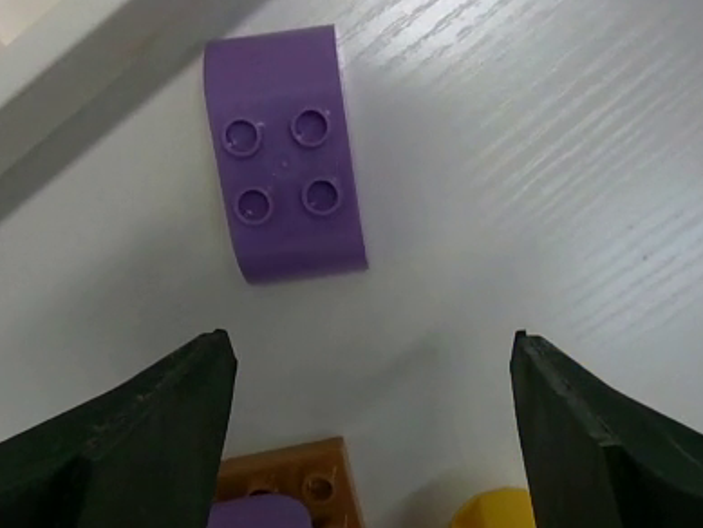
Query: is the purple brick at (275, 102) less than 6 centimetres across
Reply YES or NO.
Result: YES
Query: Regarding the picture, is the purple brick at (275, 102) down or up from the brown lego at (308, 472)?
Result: up
